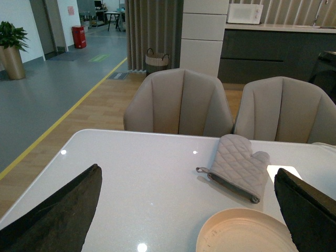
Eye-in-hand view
the cream plate at pixel [246, 233] distance (gripper tips) (cm) ... 41.8
